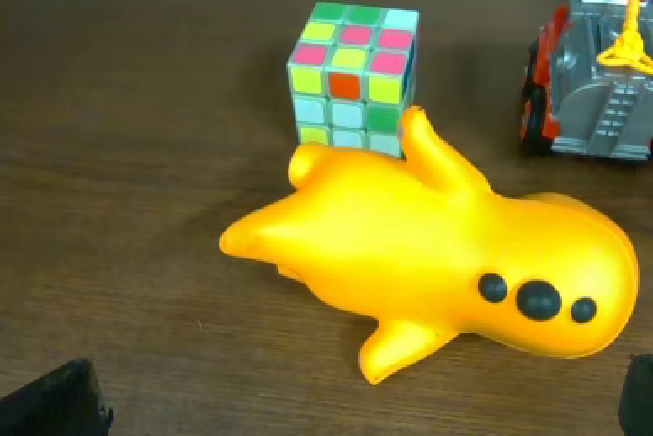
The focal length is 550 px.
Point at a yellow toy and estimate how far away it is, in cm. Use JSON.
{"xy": [443, 258], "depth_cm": 18.7}
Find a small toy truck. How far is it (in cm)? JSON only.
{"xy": [596, 100], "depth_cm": 23.2}
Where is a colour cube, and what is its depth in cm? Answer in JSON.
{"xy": [354, 56], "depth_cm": 25.8}
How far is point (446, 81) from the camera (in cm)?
33.1
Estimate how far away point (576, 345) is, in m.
0.179
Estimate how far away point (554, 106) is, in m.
0.246
